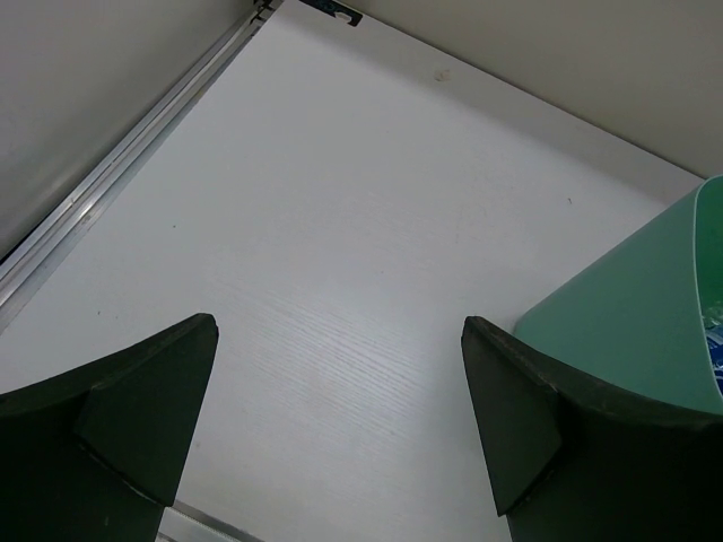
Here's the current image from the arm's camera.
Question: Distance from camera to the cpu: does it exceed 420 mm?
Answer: No cpu in view, so I can't say.

Question: Could you check if the bin is closer to the camera than 240 mm?
Answer: nope

Question: Let me know the depth of the spot at pixel (384, 334). Measure in millimetres. A rough figure will do.
Answer: Around 485 mm.

Question: At what distance from the camera does the spot at pixel (138, 201) appear (millimetres)? A rough figure will do.
Answer: 492 mm from the camera.

Question: Which one is more in the foreground, the spot at pixel (113, 344) or the metal rail near (123, 166)?
Answer: the spot at pixel (113, 344)

